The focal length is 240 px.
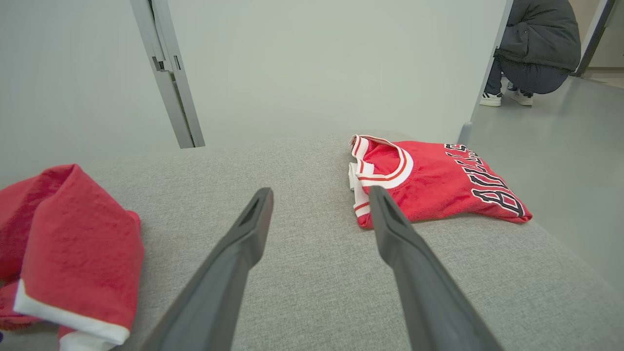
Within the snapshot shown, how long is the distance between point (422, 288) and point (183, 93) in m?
0.773

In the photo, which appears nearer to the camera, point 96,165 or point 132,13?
point 96,165

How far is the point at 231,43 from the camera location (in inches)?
25.10

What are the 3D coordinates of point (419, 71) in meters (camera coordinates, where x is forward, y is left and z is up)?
(0.787, -0.364, 0.340)

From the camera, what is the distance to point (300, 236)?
0.840ft

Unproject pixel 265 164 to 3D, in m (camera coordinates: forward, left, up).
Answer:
(0.380, 0.069, 0.015)

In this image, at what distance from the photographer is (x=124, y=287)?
17.3cm

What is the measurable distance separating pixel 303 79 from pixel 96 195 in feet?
2.108

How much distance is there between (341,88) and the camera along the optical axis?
765 mm

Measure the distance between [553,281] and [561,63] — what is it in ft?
7.336

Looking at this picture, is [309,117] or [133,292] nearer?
[133,292]

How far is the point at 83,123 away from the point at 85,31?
0.249 m

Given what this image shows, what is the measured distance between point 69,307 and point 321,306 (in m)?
0.170

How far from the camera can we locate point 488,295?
0.208 metres

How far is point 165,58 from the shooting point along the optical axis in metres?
0.625

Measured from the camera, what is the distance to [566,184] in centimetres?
134.9

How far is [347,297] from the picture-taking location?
20.5cm

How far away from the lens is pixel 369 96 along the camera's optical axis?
80.0 cm

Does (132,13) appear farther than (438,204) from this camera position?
Yes

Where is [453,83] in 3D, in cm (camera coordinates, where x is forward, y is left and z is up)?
(83.6, -50.7, 32.0)

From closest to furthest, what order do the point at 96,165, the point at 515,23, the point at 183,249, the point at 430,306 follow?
the point at 430,306 < the point at 183,249 < the point at 96,165 < the point at 515,23

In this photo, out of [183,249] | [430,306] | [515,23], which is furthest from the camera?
[515,23]

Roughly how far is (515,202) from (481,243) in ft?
0.268
